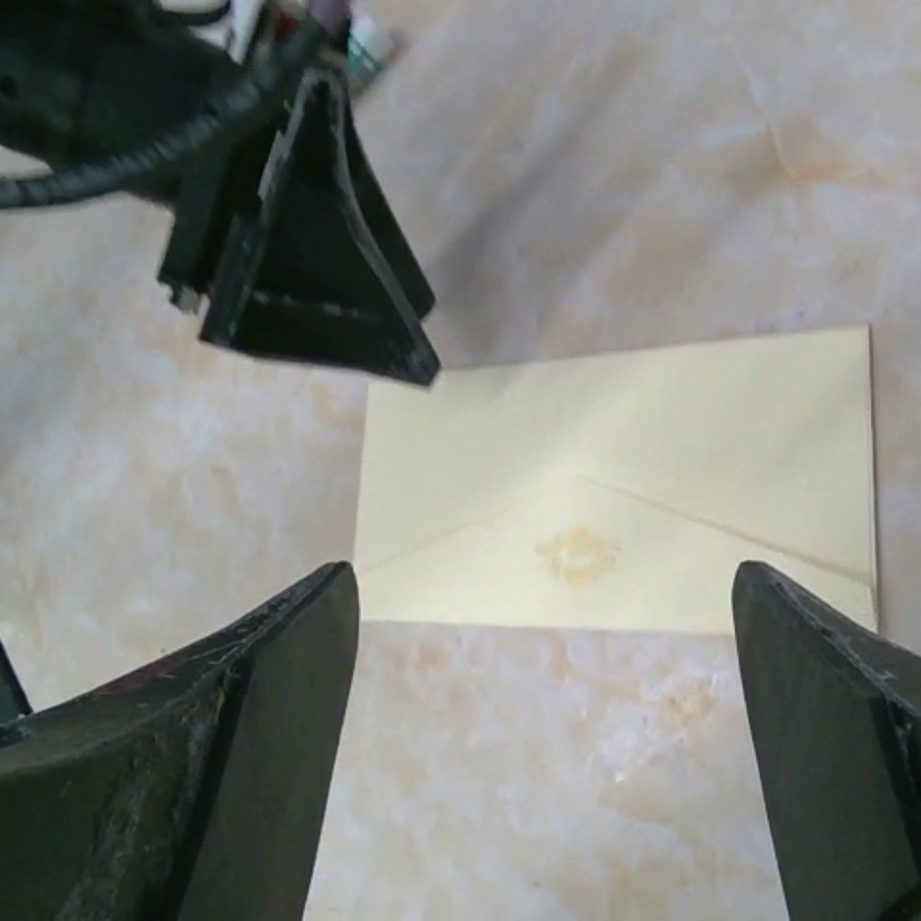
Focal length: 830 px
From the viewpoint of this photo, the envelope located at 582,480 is 332 millimetres away.
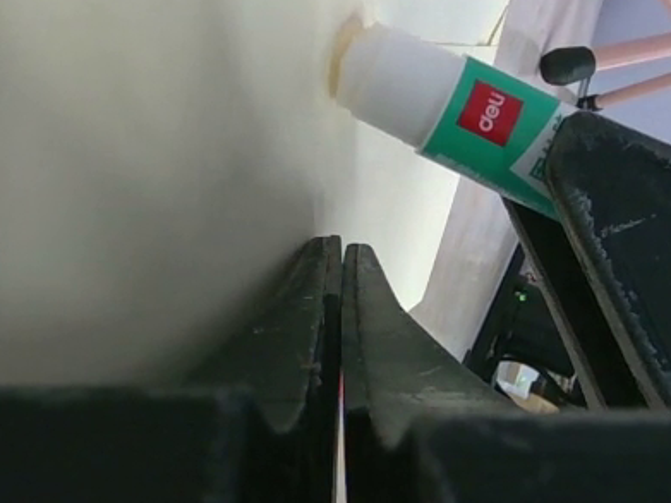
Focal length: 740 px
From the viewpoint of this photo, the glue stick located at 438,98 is 125 millimetres away.
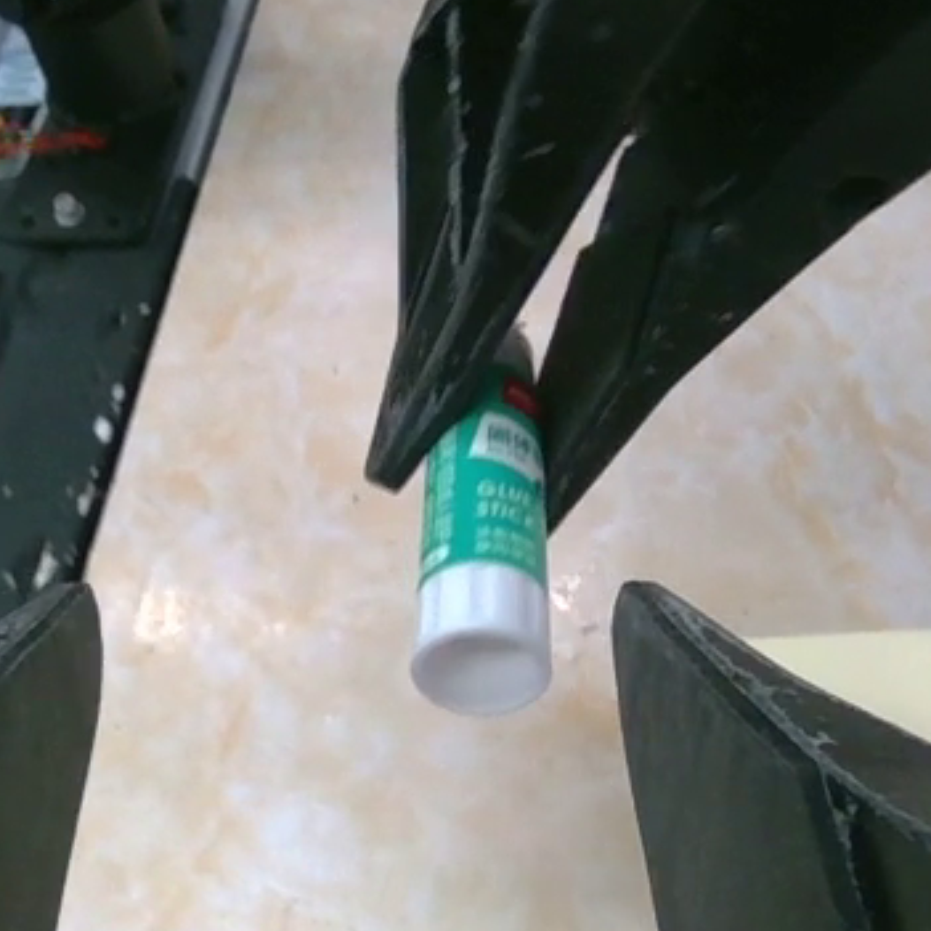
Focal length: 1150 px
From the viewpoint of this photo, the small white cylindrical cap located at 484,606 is 155 millimetres away.
